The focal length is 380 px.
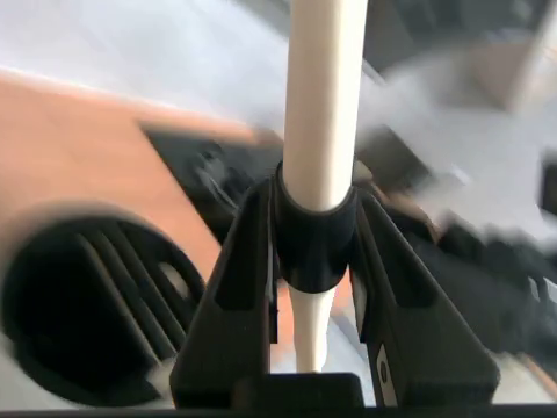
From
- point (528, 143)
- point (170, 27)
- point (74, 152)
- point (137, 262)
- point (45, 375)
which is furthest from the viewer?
point (528, 143)

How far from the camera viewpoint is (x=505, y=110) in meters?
1.852

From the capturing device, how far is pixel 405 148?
173.3 cm

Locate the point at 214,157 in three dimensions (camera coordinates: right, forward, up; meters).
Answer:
(-0.147, 0.861, 0.117)

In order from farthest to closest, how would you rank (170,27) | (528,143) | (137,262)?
(528,143) → (170,27) → (137,262)

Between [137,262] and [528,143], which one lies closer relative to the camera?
[137,262]

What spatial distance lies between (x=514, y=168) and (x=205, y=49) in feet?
5.533

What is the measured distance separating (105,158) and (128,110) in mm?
170

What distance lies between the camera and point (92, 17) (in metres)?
0.619

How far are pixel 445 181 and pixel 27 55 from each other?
1.916 m

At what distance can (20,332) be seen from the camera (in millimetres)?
175

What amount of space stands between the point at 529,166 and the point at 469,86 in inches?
19.36

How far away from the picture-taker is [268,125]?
1.236 metres

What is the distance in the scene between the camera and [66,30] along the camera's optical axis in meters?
0.613

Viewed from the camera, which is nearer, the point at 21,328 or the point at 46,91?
the point at 21,328

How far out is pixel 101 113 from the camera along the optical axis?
0.662 metres

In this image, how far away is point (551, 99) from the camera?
5.709 ft

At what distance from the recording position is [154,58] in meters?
0.766

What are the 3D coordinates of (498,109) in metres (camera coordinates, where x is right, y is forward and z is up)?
(1.106, 1.872, 0.499)

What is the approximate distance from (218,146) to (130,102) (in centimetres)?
22.3

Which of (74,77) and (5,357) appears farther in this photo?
(74,77)

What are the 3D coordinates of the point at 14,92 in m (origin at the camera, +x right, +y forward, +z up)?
(-0.383, 0.544, 0.169)

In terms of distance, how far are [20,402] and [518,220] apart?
2.130 m
